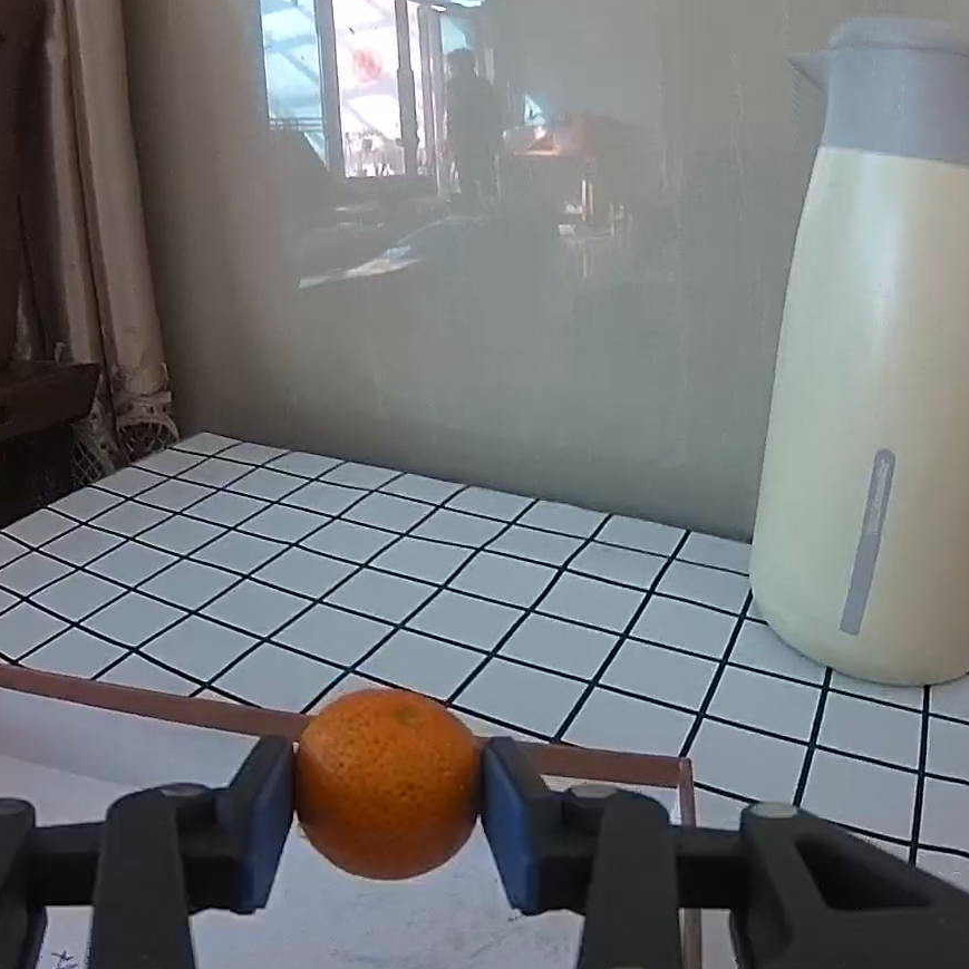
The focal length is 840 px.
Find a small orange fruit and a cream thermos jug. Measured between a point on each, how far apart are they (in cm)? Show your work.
Small orange fruit: pixel (386, 765), depth ~ 12.9 cm
Cream thermos jug: pixel (924, 297), depth ~ 24.5 cm
Offset in the image plane ~ 23.2 cm
Depth offset = 24.5 - 12.9 = 11.6 cm
Straight-line distance = sqrt(offset in the image plane**2 + depth offset**2) = sqrt(23.2**2 + 11.6**2) = 25.9 cm
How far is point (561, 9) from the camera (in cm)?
39.1
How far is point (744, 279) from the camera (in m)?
0.405
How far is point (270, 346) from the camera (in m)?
0.611
